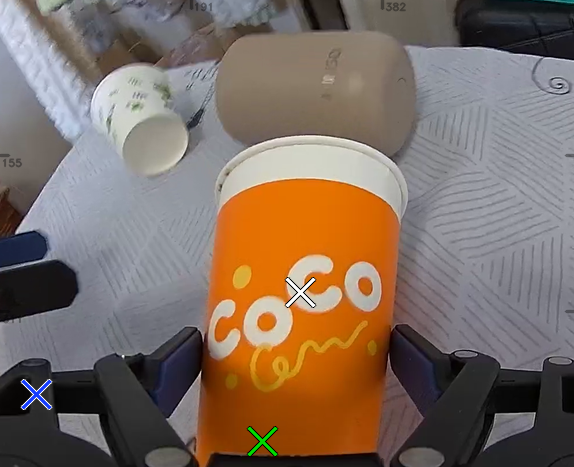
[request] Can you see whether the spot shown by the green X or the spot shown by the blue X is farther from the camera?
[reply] The spot shown by the green X
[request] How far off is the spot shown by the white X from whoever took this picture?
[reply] 5.1 in
